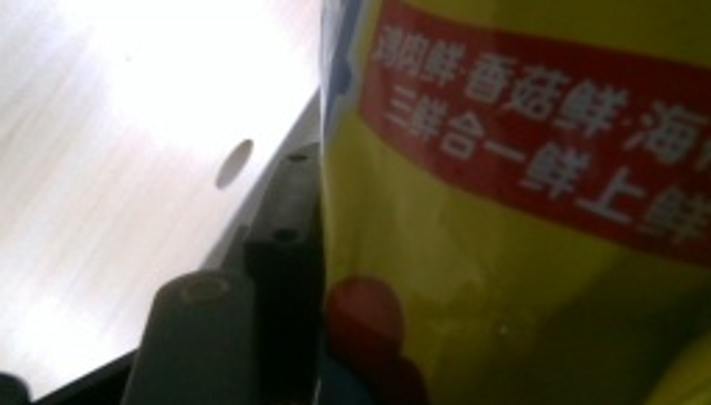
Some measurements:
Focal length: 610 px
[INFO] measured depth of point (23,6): 22 cm.
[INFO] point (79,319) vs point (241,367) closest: Point (241,367).
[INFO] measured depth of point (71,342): 45 cm.
